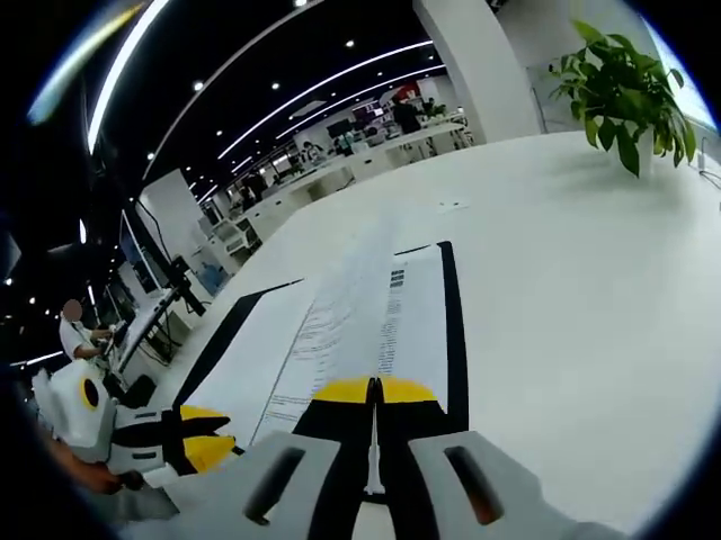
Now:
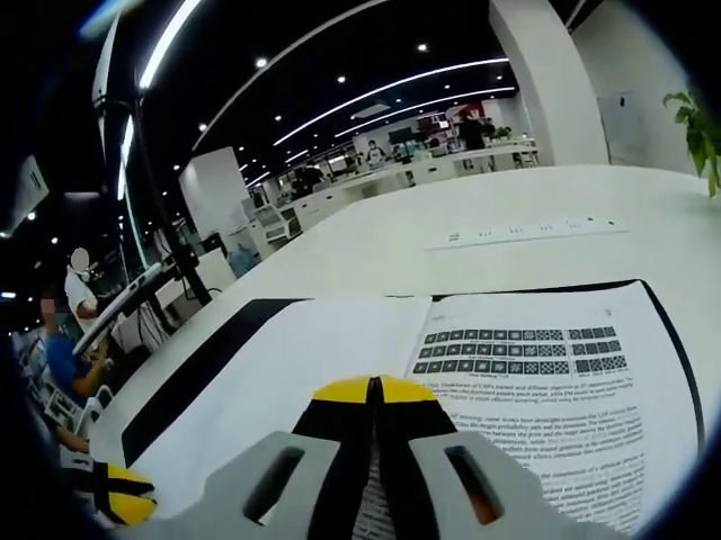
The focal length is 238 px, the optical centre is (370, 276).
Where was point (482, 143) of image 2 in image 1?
[418, 124]
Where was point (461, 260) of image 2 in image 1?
[350, 249]
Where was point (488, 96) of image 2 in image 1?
[422, 75]
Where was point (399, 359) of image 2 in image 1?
[312, 298]
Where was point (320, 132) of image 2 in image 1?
[261, 137]
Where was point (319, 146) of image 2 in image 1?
[262, 151]
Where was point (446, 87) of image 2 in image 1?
[379, 74]
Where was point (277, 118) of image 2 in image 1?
[218, 133]
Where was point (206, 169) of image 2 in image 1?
[158, 194]
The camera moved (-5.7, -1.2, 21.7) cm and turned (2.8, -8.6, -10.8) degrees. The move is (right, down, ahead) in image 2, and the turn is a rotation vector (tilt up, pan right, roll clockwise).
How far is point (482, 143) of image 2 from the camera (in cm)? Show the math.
In image 1: (418, 124)
Lens distortion: too large to triangulate
Depth by eye ~ 333.2 cm
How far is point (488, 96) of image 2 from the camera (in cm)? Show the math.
In image 1: (422, 75)
Lens distortion: too large to triangulate
Depth by eye ~ 425.4 cm
